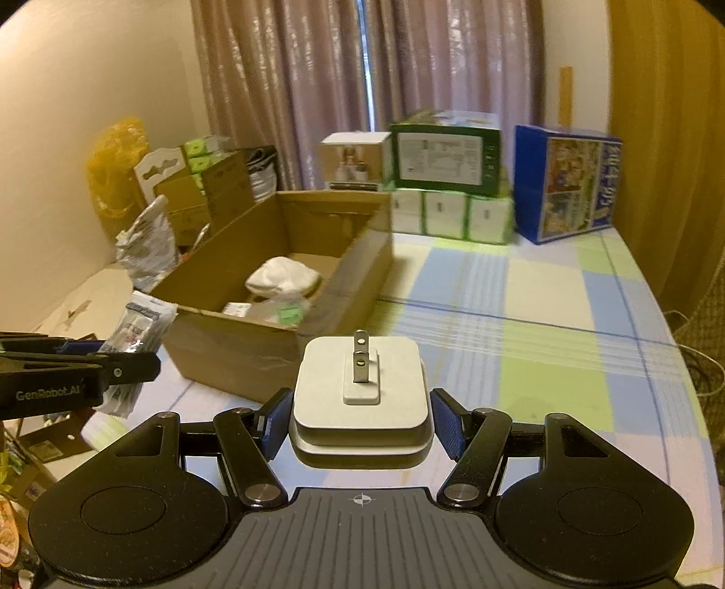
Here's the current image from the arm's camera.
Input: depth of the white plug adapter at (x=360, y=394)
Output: about 12.1 cm
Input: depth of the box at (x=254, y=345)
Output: about 30.2 cm
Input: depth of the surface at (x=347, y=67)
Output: about 132.7 cm
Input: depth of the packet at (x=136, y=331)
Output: about 18.7 cm
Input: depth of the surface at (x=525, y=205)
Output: about 59.9 cm
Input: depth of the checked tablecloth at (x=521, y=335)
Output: about 42.7 cm
